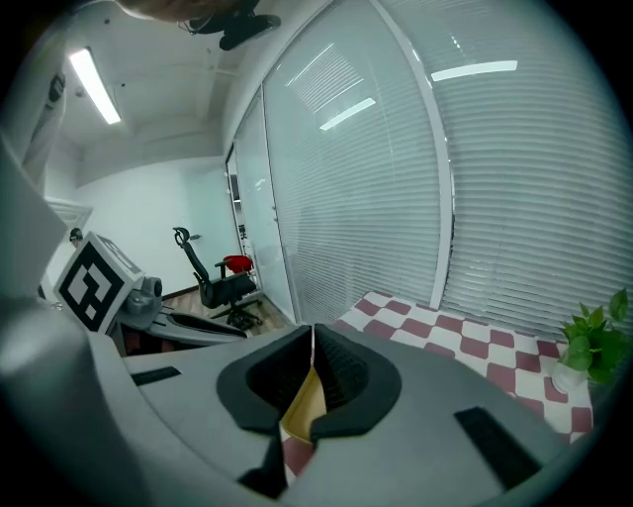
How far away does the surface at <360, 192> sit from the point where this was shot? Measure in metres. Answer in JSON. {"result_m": 0.572}
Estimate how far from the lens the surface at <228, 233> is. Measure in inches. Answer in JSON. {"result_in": 99.7}
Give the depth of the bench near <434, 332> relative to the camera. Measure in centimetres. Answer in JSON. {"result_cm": 32.3}
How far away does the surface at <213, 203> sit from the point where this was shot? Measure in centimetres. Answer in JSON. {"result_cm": 228.5}
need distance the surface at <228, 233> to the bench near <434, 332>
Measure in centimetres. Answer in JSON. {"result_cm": 298.4}
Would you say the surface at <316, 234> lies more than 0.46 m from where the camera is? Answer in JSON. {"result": true}
